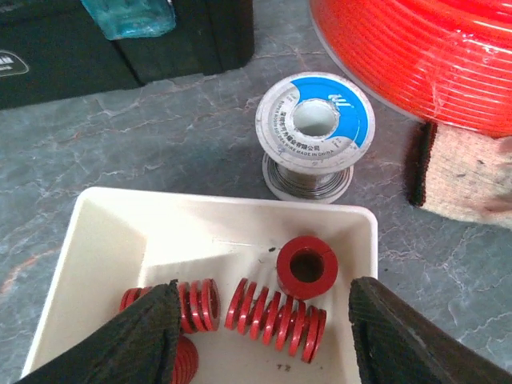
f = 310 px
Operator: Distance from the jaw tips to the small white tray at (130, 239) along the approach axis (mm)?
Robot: 86 mm forward.
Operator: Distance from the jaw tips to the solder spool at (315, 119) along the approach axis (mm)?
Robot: 100 mm forward.
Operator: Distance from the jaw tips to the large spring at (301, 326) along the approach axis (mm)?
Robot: 42 mm forward.
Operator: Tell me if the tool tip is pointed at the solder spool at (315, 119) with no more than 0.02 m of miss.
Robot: No.
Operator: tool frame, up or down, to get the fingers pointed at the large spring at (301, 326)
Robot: For pointing at the large spring at (301, 326), the required vertical shift in the tool frame is down.
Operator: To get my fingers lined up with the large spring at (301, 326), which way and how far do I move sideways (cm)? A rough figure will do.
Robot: 2 cm to the right to line up with the large spring at (301, 326).
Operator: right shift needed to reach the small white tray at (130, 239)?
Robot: No.
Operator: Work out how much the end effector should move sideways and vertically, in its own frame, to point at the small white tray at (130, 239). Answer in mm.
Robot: To center the small white tray at (130, 239) on the tool axis, the gripper moves 79 mm to the left and 41 mm down.
